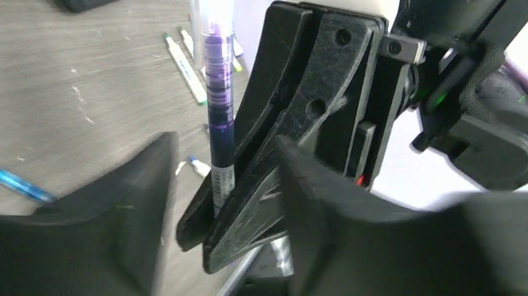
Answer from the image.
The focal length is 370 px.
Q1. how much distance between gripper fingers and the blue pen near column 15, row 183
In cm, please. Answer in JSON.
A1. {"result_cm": 20.9}

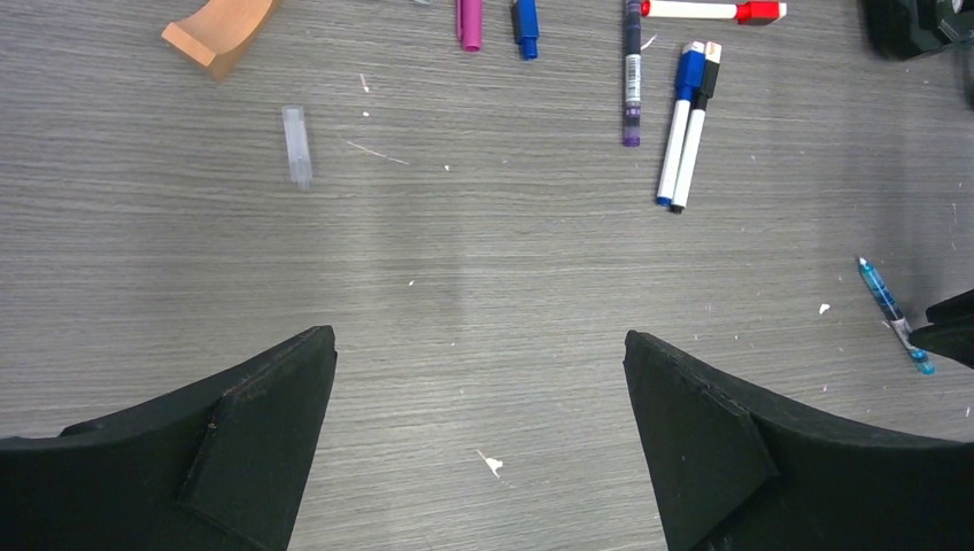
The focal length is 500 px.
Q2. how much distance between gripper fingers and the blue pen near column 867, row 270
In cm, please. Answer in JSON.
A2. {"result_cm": 38.0}

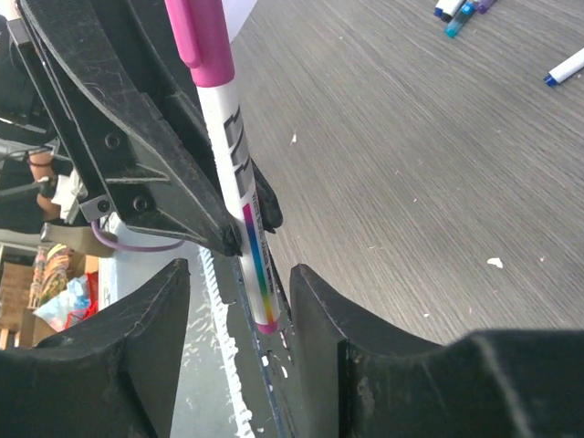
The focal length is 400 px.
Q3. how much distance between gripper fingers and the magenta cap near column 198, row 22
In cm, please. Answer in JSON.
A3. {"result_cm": 8.9}

